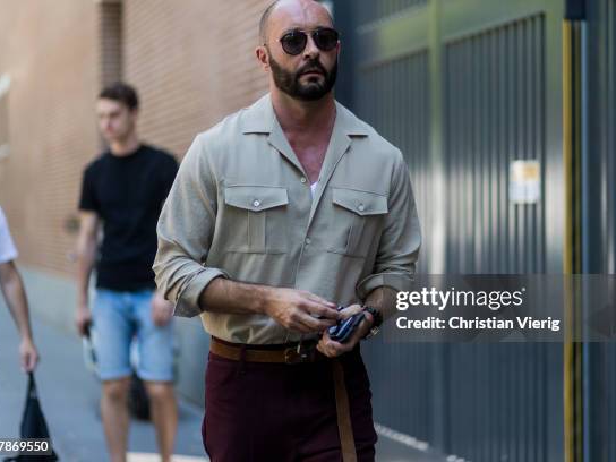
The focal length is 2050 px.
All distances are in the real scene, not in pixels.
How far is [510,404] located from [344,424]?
175 inches

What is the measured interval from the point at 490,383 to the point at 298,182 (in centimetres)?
489

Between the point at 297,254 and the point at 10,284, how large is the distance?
3.32m

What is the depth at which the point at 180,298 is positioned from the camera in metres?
5.67

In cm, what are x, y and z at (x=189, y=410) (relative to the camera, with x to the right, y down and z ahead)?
(-91, 138, 1574)

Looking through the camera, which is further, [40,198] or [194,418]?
[40,198]

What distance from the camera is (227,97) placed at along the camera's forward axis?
1569 cm

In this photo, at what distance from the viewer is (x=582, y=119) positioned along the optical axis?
29.7 feet

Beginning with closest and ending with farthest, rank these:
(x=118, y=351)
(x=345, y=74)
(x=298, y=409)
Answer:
(x=298, y=409) < (x=118, y=351) < (x=345, y=74)

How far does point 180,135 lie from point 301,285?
40.6 ft

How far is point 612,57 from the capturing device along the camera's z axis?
867cm

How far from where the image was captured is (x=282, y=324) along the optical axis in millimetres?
5397

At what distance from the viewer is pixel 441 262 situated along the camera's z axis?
11.4 metres

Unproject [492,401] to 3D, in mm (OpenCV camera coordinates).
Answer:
(936, 867, 10424)

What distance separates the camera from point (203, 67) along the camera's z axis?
55.6 ft

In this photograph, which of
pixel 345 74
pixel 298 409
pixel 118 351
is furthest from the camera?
pixel 345 74

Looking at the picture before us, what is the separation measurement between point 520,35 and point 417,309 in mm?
4181

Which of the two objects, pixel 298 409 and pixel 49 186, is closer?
pixel 298 409

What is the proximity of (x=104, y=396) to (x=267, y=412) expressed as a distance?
514 cm

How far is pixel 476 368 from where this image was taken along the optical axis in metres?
10.7

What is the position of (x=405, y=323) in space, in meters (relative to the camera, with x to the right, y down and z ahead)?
(0.28, 0.27, 5.95)

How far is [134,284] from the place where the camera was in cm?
1077

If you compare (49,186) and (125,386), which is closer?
(125,386)
